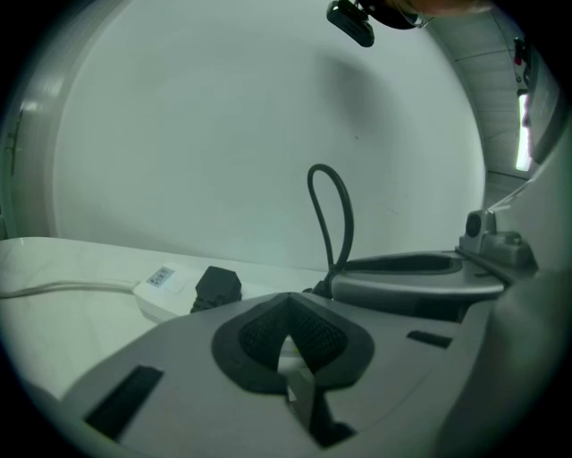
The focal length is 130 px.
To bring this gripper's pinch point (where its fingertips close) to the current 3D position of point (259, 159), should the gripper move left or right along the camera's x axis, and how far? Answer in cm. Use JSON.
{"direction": "left", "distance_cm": 4.2}

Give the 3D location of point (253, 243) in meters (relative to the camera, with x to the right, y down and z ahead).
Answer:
(-0.051, 0.025, 0.202)

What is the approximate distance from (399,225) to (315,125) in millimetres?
277

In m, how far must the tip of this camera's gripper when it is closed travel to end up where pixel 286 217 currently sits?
0.111

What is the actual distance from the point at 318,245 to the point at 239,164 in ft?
0.574

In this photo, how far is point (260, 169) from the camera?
0.164 meters

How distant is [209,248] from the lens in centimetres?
18.9

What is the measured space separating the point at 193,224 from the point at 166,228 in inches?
1.86

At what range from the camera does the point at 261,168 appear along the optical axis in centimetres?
16.3

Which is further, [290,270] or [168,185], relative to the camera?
[290,270]

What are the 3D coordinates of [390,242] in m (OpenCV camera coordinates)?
(0.241, 0.036, 0.269)

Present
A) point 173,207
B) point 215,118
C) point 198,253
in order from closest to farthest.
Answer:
point 215,118 → point 173,207 → point 198,253

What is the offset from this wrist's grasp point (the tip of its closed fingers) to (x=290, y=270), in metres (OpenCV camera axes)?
(-0.002, 0.022, 0.120)

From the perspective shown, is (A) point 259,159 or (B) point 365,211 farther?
(B) point 365,211

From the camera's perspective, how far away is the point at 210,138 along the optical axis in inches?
5.28

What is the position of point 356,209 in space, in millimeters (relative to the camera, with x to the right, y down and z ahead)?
(120, -31, 217)

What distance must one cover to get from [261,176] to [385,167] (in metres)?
0.218

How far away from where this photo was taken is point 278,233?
0.204 meters

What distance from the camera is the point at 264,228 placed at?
0.196 m

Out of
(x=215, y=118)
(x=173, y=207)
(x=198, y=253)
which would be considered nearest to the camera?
(x=215, y=118)

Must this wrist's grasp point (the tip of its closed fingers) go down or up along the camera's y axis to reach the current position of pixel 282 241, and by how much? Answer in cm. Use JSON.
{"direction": "up", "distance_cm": 3.2}

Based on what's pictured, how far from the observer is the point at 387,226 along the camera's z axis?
9.80 inches

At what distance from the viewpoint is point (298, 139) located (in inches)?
6.23

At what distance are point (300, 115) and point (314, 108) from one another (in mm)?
23

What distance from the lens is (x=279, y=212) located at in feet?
0.629

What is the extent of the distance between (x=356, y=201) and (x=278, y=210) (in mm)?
132

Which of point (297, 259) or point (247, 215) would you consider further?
point (297, 259)
